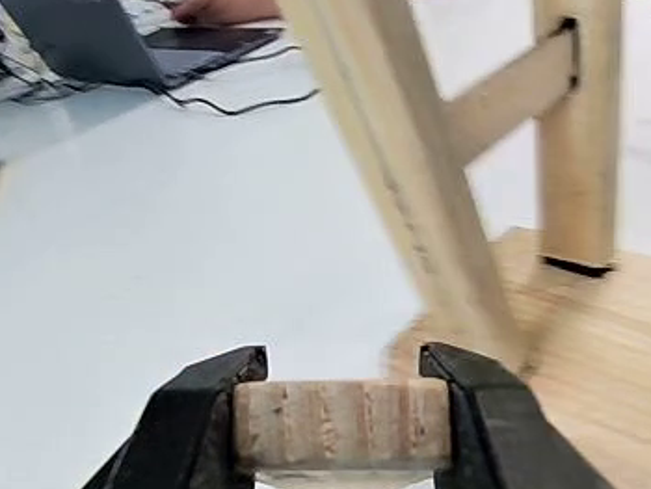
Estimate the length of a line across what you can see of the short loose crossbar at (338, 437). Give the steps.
Physical size ≈ 3.1 cm
Opposite edges: (235, 438), (451, 436)
Apparent size = √((451 - 235)² + (438 - 436)²) = 216 px
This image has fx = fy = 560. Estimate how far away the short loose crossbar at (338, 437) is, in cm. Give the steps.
Depth = focal length × physical size / apparent size = 560 × 3.1 / 216 = 8.0 cm
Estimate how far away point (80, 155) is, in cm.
66.6
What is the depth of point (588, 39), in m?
0.22
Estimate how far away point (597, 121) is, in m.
0.24
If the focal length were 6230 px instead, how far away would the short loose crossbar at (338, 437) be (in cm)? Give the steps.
Depth = focal length × physical size / apparent size = 6230 × 3.1 / 216 = 89.4 cm
